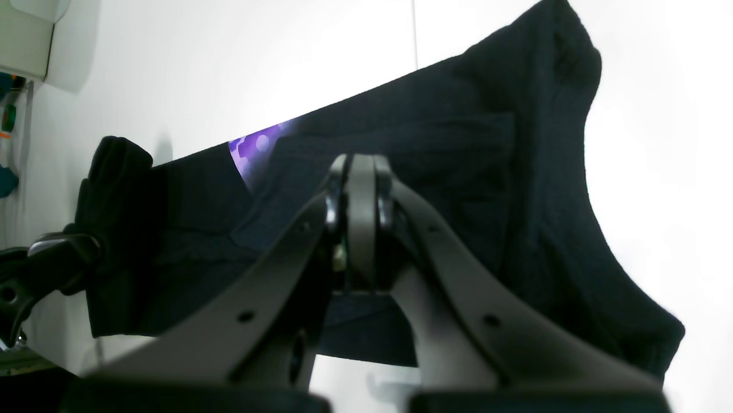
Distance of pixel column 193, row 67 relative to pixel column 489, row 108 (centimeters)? 29.0 centimeters
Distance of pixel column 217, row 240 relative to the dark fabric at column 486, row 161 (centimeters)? 21.9 centimeters
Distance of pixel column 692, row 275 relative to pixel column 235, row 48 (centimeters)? 35.2 centimeters
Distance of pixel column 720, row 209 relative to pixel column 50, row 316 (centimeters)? 69.9 centimeters
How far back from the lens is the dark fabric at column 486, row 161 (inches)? 6.5 inches
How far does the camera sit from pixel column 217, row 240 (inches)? 10.4 inches
